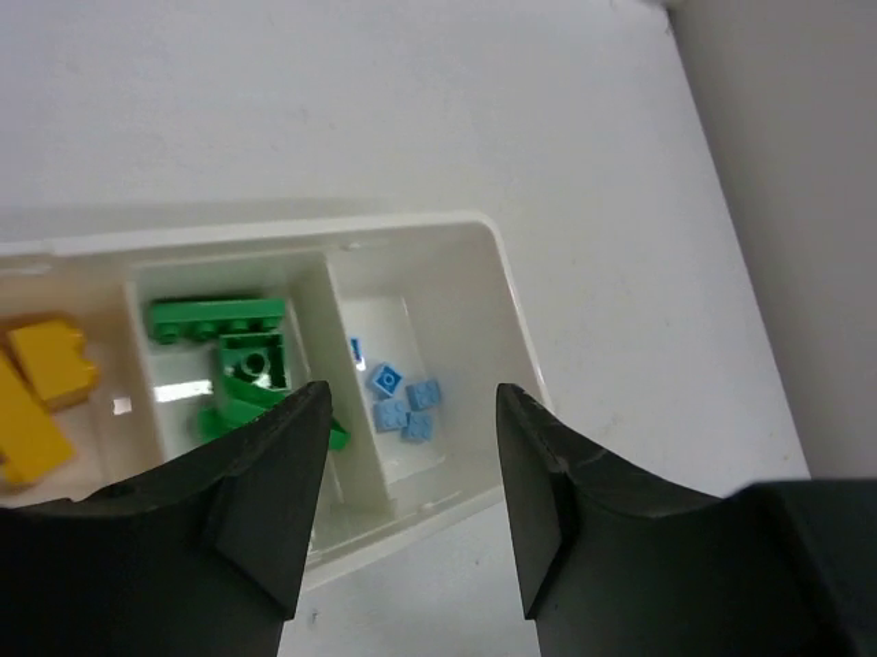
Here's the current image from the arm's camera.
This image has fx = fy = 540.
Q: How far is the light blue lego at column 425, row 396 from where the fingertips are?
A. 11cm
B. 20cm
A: B.
